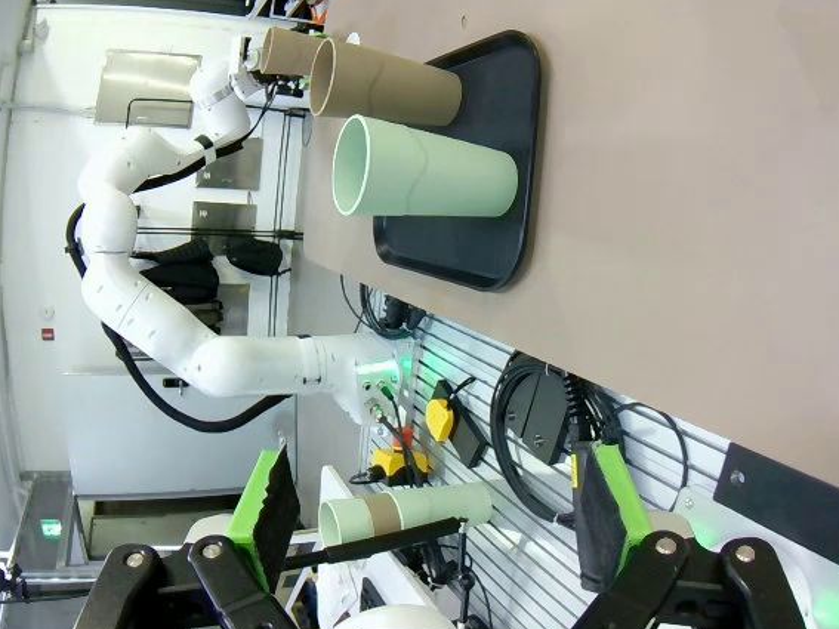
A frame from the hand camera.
Prompt: Guess the length of the mint cup at pixel (395, 170).
Response: around 17.2 centimeters

Prompt: I'm curious how wide the mint cup at pixel (395, 170) is.
Response: It measures about 7.3 centimeters.

Prompt: Which is closest to the camera between the mint cup at pixel (395, 170) and the tray?
Response: The mint cup is closest.

